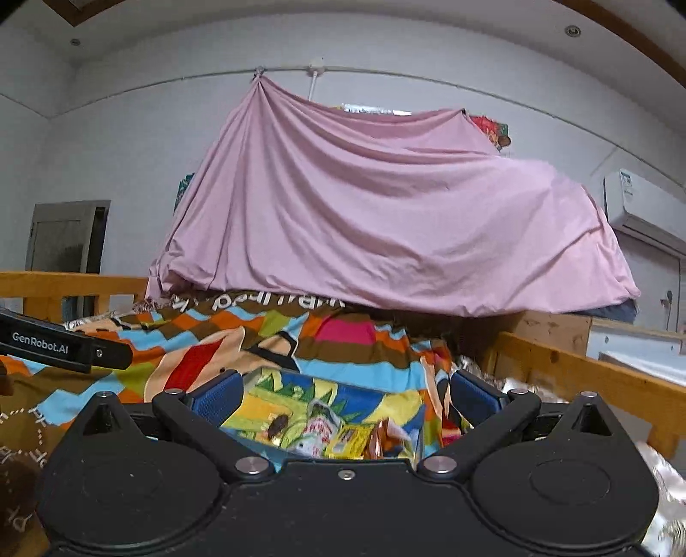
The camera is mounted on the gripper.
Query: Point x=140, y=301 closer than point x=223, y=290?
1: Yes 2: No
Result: 1
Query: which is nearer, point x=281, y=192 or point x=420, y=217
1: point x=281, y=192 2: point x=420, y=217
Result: 2
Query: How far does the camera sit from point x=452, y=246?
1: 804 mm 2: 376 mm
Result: 1
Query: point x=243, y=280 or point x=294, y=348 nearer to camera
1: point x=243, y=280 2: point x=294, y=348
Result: 2
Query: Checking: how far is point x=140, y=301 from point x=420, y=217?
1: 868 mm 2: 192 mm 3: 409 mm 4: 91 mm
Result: 1
